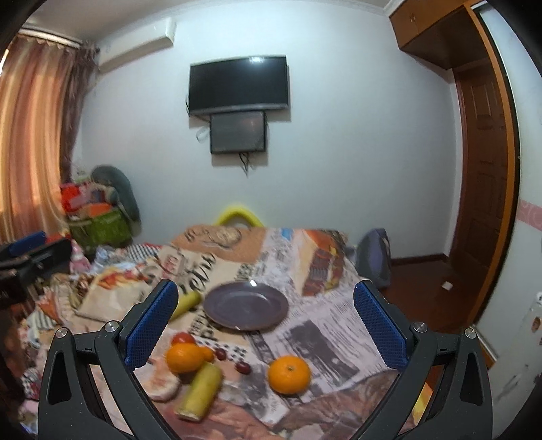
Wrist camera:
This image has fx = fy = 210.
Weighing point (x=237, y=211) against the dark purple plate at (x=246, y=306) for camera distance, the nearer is the dark purple plate at (x=246, y=306).
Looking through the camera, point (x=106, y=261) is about 0.69 m away.
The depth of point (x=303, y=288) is 0.53 m.
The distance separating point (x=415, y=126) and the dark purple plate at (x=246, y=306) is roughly 1.87 m.
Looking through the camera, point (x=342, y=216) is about 1.55 m away.
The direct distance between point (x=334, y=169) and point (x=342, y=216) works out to 0.37 m.
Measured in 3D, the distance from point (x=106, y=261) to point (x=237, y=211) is 1.00 m.
